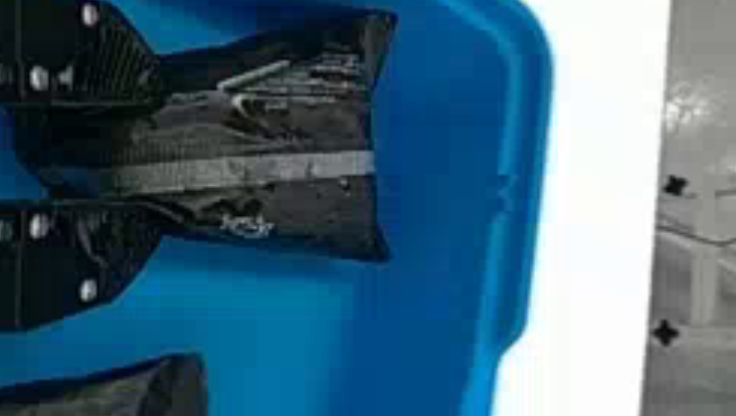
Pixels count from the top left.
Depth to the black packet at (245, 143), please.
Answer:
7.5 inches
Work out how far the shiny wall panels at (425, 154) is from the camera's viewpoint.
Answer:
can't see any shiny wall panels
